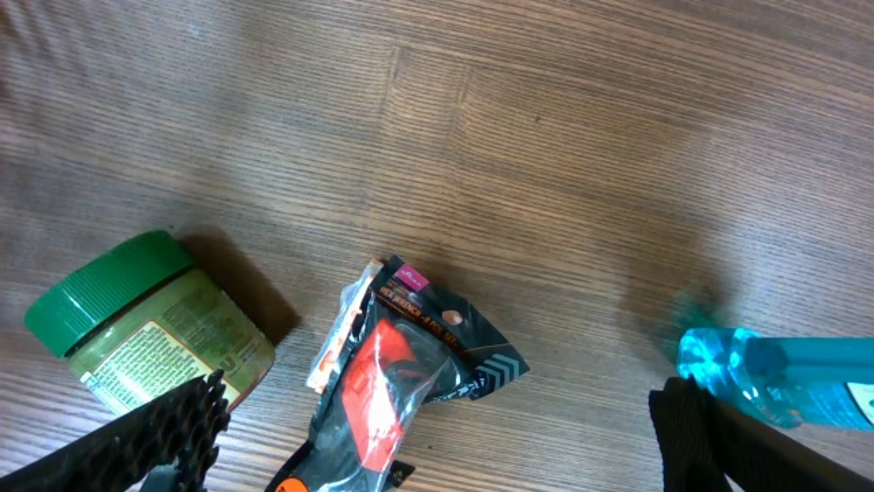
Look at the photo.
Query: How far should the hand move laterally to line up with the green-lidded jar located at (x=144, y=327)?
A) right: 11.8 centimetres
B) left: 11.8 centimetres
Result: B)
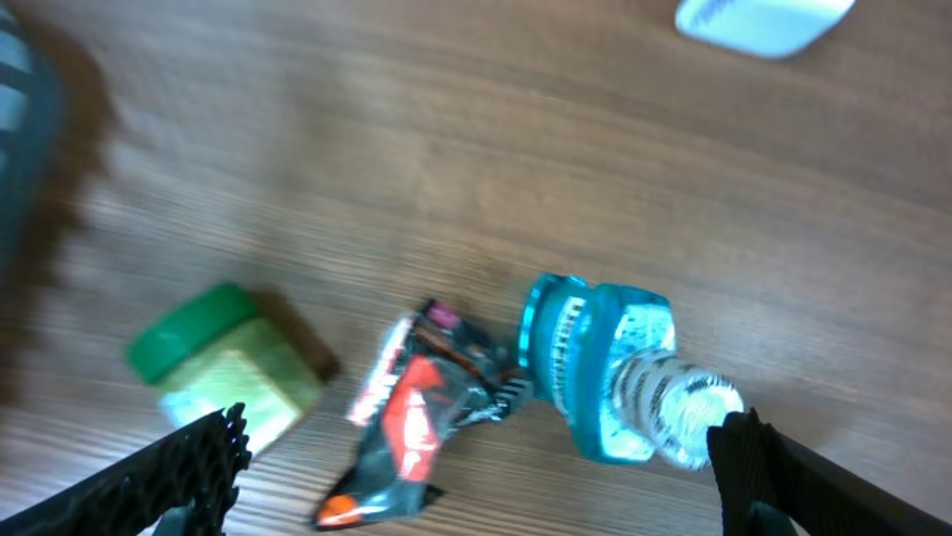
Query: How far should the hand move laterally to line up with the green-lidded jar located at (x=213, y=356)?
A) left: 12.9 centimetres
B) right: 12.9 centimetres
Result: A)
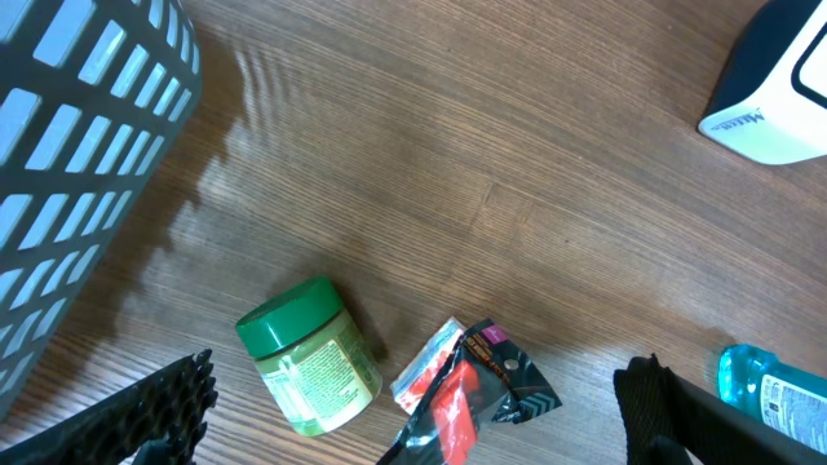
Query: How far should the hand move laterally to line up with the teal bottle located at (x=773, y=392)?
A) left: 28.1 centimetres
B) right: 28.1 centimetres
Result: B)
